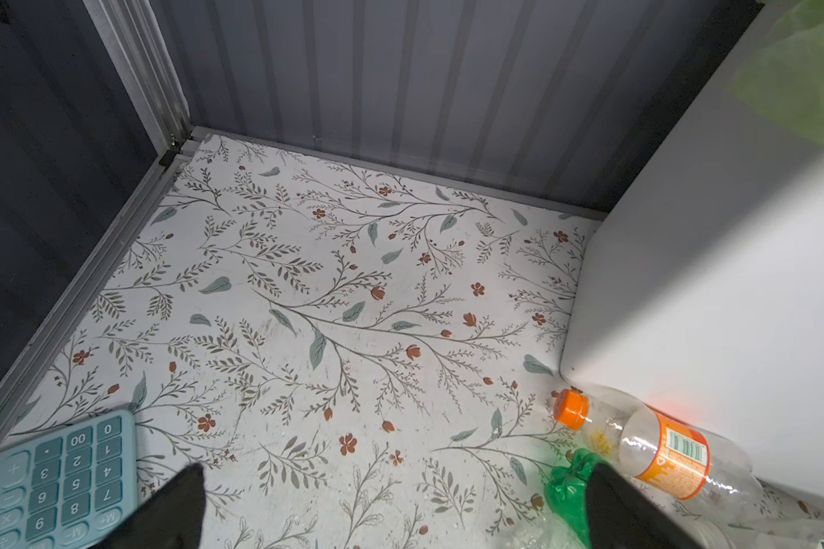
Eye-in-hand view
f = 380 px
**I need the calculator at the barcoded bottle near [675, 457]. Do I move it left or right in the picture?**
Right

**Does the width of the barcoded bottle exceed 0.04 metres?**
Yes

